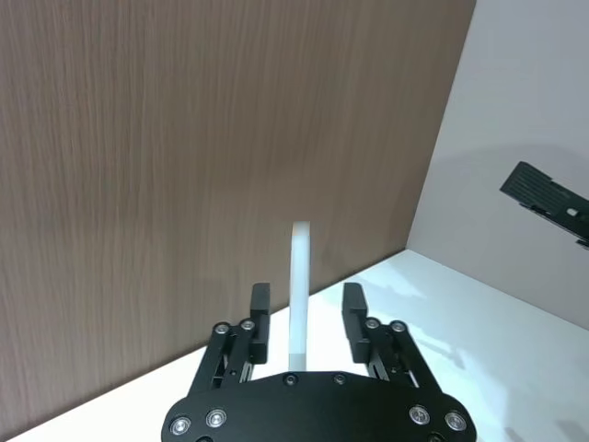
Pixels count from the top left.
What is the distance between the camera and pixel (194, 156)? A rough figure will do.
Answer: around 32 cm
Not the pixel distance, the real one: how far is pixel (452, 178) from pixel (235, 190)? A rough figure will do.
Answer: around 47 cm
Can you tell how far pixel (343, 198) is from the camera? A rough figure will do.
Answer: around 52 cm
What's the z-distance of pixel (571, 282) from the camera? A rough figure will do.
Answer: around 60 cm
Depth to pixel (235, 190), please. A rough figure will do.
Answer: around 37 cm
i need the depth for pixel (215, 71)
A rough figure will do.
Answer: around 30 cm
